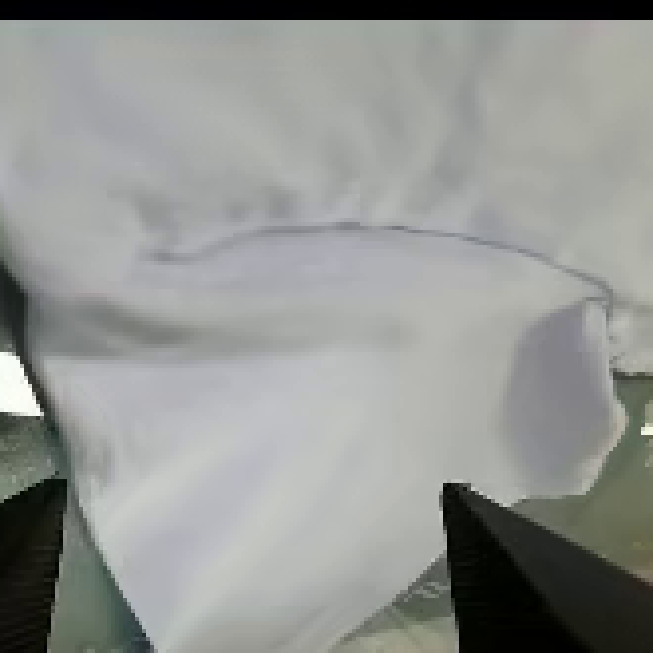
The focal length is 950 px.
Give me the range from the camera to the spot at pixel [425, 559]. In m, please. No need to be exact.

0.33m

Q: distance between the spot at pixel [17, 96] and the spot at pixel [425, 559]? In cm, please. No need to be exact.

24cm

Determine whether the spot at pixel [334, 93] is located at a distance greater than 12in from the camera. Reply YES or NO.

NO

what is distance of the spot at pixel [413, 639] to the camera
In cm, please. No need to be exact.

37cm

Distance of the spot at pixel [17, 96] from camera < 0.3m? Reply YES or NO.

YES

